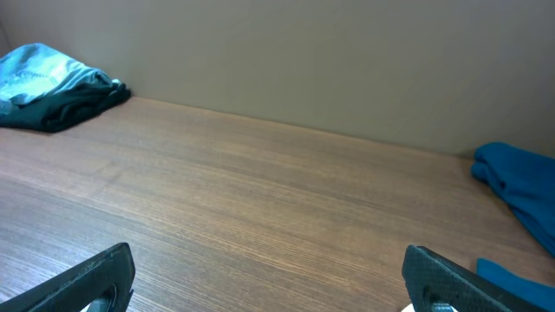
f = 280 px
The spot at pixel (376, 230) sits 36.5 cm from the camera.
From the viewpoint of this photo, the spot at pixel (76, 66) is 72.1 cm away.
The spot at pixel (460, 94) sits 50.4 cm from the camera.
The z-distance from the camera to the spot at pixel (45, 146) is 49.7 cm.
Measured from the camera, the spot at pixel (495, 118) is 50.5 cm away.
